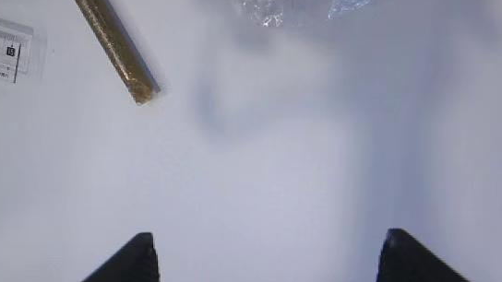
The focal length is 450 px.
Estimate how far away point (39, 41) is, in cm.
29.1
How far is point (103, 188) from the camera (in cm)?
30.9
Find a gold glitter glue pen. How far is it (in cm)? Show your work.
Position in the image: (90, 0)
Edges: (90, 27), (114, 13)
Span in pixels = √((114 − 90)² + (27 − 13)²) = 28 px
Actual span ≈ 1.7 cm
Distance from the camera = focal length × actual span ÷ span in pixels = 450 × 1.7 ÷ 28 = 27.3 cm
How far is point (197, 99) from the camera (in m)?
0.290
